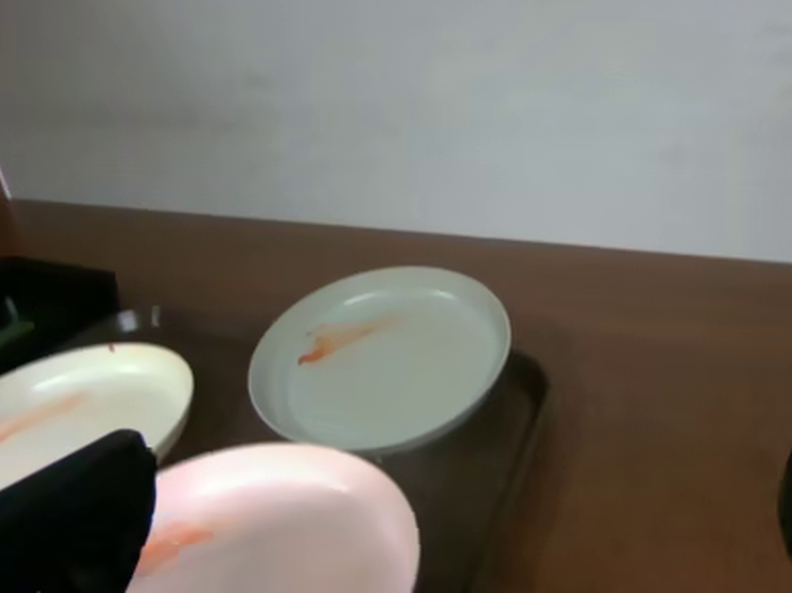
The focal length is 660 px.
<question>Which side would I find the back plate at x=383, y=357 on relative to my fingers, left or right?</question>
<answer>Left.</answer>
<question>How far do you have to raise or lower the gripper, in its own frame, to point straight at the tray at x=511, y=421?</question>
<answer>226mm down.</answer>
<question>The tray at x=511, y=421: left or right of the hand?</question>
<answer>Right.</answer>
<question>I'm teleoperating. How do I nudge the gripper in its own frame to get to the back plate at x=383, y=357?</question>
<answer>63mm to the left, 224mm down, 337mm forward.</answer>
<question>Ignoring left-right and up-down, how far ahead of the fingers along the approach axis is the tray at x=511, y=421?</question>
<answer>Around 268mm.</answer>
